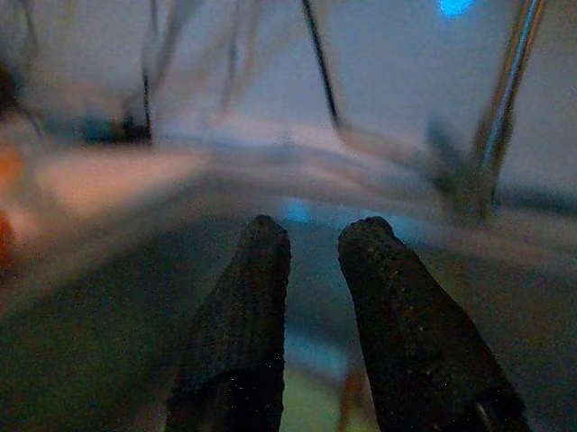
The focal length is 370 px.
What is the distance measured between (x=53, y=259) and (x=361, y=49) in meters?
0.309

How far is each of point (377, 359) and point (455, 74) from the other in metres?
0.309

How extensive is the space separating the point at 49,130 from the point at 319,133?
1.269 feet

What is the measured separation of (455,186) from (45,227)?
351 mm

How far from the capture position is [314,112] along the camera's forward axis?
391 mm

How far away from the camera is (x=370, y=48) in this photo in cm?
33.6

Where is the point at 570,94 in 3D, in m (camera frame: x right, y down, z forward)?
(0.227, -0.095, 0.289)

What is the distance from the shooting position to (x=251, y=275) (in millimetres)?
73

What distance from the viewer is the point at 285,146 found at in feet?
1.368

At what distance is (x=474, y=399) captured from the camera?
2.07 inches

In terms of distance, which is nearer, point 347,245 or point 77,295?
point 347,245

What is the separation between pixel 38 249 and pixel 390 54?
32.5 cm

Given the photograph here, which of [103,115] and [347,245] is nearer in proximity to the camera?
[347,245]

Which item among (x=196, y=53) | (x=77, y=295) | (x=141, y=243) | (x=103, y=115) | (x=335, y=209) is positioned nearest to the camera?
(x=77, y=295)

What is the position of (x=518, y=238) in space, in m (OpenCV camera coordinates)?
(0.195, 0.022, 0.303)

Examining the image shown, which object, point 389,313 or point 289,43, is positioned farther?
point 289,43

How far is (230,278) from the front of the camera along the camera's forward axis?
74 millimetres

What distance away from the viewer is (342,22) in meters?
0.337

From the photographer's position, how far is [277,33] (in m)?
0.370

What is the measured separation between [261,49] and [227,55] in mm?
42

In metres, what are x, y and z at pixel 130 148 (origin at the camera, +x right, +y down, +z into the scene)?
(-0.203, -0.083, 0.467)

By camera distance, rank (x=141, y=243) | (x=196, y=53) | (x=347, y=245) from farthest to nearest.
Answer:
(x=196, y=53) → (x=141, y=243) → (x=347, y=245)

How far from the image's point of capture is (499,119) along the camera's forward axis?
1.005ft
